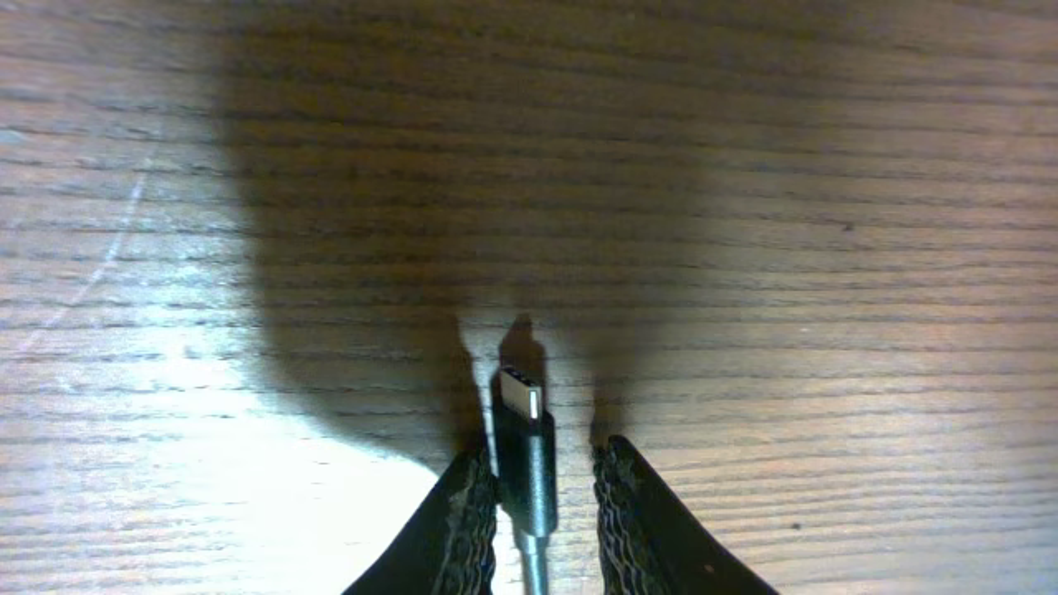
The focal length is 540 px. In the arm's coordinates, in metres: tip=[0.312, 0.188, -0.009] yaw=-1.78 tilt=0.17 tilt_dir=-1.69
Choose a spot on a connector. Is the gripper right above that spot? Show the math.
Connector: at (523, 418)
Going straight down, the gripper lands at: (522, 491)
Error right in the picture ≈ 0.000 m
Error up in the picture ≈ 0.017 m
Picture right, in the arm's axes = (cos(yaw), sin(yaw)) = (cos(-1.78), sin(-1.78)) = (-0.208, -0.978)
Picture up, in the arm's axes = (-sin(yaw), cos(yaw)) = (0.978, -0.208)
Move = error right · picture right + error up · picture up = 0.000 · (-0.208, -0.978) + 0.017 · (0.978, -0.208) = (0.017, -0.004) m
Target = tip + move = (0.312, 0.188) + (0.017, -0.004) = (0.329, 0.184) m
Distance to move = √(0.017² + (-0.004)²) = 0.017 m
Lined up (within 0.02 m)? 0.017 < 0.02, so yes
